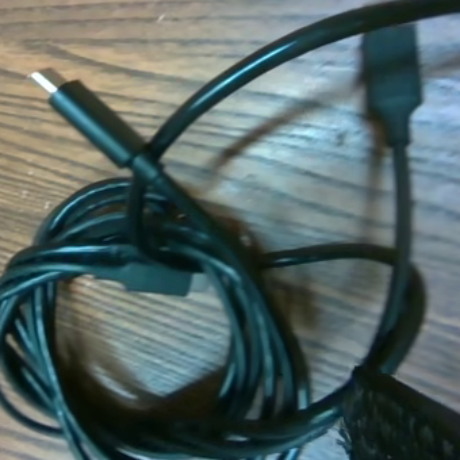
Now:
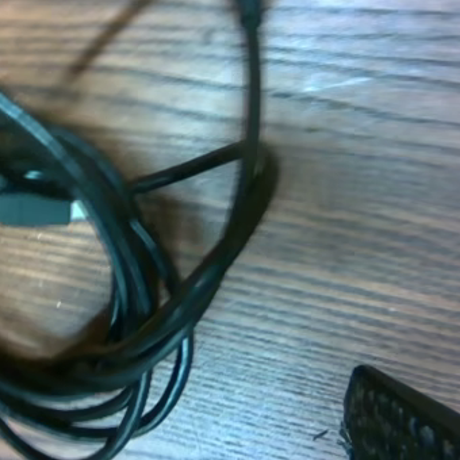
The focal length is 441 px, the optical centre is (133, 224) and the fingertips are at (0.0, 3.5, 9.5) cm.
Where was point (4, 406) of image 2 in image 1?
[102, 455]
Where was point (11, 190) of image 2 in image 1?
[142, 259]
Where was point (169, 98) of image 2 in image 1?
[295, 188]
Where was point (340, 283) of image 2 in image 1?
[451, 390]
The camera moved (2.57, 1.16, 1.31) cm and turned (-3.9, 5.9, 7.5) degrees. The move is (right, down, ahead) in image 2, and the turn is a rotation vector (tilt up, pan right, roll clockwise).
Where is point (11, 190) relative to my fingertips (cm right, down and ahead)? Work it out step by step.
Same point in image 1: (142, 259)
Lens distortion: small
Without the rotation = (142, 259) rotated by (3.9, -5.9, -7.5) degrees = (99, 231)
Parallax in x = 99 - 11 = 88 px
Pixels from centre = 99 - 133 = -34 px
Depth = (focal length * move right - pixels from centre * move ahead) / parallax = (441 * 2.57 - (-34) * 1.31) / 88 = (1133.37 - (-44.54)) / 88 = 1177.91 / 88 = 13.4 cm
Right of the camera = (x - centre x) * depth / focal length = (11 - 133) * 13.4 / 441 = -3.7 cm
Down from the camera = (y - centre y) * depth / focal length = (190 - 224) * 13.4 / 441 = -1.0 cm
Offset = (right, down, depth) - fingertips = (-3.7, -1.0, 13.4) - (0.0, 3.5, 9.5) = (-3.7, -4.5, 3.9) cm
Between the fingers? no
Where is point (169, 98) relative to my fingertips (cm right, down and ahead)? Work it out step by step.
Same point in image 1: (295, 188)
Lens distortion: small
Without the rotation = (295, 188) rotated by (3.9, -5.9, -7.5) degrees = (239, 142)
Parallax in x = 239 - 169 = 70 px
Pixels from centre = 239 - 133 = 106 px
Depth = (focal length * move right - pixels from centre * move ahead) / parallax = (441 * 2.57 - 106 * 1.31) / 70 = (1133.37 - 138.86) / 70 = 994.51 / 70 = 14.2 cm
Right of the camera = (x - centre x) * depth / focal length = (169 - 133) * 14.2 / 441 = 1.2 cm
Down from the camera = (y - centre y) * depth / focal length = (98 - 224) * 14.2 / 441 = -4.1 cm
Offset = (right, down, depth) - fingertips = (1.2, -4.1, 14.2) - (0.0, 3.5, 9.5) = (1.2, -7.6, 4.7) cm
Between the fingers? no
